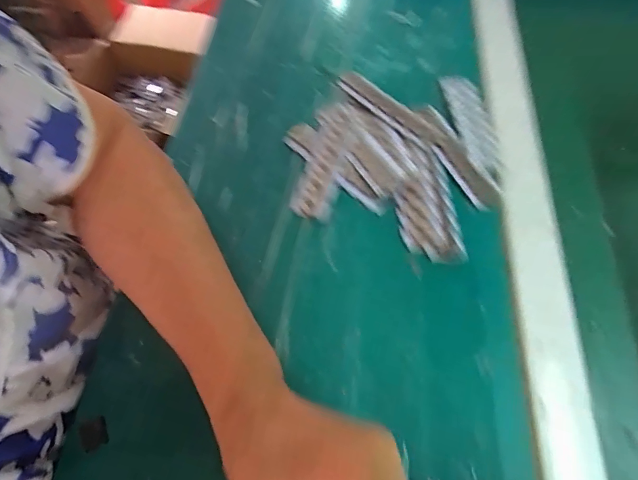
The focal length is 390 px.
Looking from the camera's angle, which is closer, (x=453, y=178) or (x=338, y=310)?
(x=338, y=310)

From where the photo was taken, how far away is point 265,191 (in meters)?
0.342

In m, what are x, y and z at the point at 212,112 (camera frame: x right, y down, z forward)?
(-0.106, -0.127, 0.374)

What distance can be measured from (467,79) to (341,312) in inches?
10.54

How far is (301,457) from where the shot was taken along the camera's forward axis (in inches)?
7.69

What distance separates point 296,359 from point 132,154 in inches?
7.62

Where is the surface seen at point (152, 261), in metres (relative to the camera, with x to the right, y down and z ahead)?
(-0.111, 0.014, 0.253)

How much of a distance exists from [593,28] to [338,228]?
1.922 ft

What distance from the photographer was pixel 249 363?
0.241 m

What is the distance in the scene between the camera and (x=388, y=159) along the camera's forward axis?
345 mm

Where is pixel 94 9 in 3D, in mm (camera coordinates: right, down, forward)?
(-802, -824, 1279)

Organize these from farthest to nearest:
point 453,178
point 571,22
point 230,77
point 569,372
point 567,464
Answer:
1. point 571,22
2. point 230,77
3. point 453,178
4. point 569,372
5. point 567,464

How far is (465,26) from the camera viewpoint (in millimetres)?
428

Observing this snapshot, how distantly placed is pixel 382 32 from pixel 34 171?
14.68 inches

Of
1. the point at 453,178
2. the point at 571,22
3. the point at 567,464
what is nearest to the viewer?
the point at 567,464

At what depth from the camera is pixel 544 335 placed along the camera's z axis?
12.41 inches

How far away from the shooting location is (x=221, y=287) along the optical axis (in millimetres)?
267

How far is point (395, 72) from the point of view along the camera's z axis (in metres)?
0.412

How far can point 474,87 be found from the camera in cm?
39.2

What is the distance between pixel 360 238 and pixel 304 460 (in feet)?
0.568

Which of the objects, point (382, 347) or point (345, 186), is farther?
point (345, 186)

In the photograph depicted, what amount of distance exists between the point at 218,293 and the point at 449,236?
0.186 metres

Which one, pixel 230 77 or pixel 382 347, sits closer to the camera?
pixel 382 347
